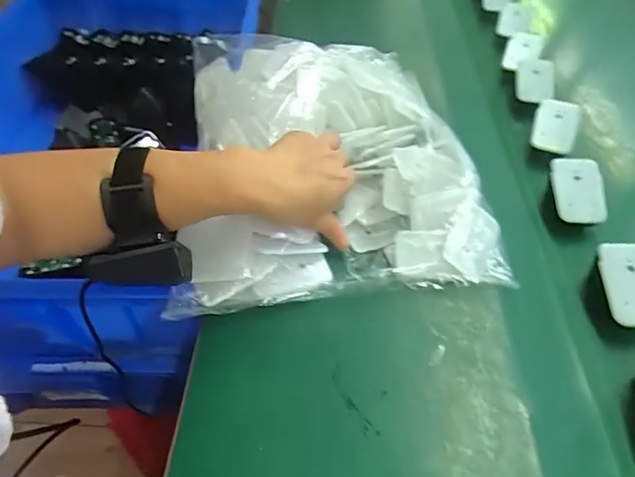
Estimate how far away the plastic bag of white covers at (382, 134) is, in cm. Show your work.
Endpoints: (178, 286), (515, 284)
Physical size ≈ 33.3 cm
Apparent size = √((515 - 178)² + (286 - 284)²) = 337 px
Focal length ≈ 470 px
Depth = focal length × physical size / apparent size = 470 × 33.3 / 337 = 46.4 cm
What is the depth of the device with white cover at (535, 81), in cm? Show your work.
Endpoints: (534, 58), (534, 103)
Physical size ≈ 5.6 cm
Apparent size = 103 - 58 = 45 px
Depth = focal length × physical size / apparent size = 470 × 5.6 / 45 = 58.5 cm
